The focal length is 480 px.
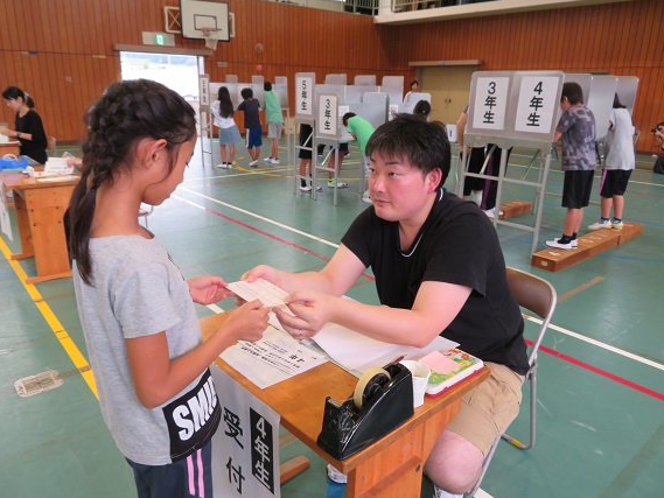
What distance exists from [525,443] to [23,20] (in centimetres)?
1395

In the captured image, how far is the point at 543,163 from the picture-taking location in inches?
187

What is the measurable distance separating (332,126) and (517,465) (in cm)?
538

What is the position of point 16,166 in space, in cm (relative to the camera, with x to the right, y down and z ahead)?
(-292, -77, 444)

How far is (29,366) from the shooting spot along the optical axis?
2797mm

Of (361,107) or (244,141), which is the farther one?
(244,141)

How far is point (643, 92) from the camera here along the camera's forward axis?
1228 cm

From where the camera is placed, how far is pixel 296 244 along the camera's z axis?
505 centimetres

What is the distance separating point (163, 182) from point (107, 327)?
330 mm

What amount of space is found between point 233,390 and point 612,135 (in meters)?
5.46

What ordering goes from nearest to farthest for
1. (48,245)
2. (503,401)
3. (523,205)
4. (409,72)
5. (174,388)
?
(174,388) < (503,401) < (48,245) < (523,205) < (409,72)

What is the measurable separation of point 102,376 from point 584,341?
10.0 ft

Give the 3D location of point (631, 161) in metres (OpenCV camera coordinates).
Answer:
(3.35, -0.98, 5.28)

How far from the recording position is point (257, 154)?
10.1 meters

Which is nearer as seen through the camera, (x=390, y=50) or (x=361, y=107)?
(x=361, y=107)

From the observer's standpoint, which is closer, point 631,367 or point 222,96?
point 631,367

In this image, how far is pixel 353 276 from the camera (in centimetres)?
184

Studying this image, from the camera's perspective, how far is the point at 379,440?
40.5 inches

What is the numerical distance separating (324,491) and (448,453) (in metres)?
0.75

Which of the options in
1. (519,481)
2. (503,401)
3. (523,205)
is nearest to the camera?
(503,401)

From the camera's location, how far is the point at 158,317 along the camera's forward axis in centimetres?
97

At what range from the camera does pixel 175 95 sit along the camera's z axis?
103cm

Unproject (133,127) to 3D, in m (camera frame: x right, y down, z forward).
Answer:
(-0.40, -0.24, 0.96)
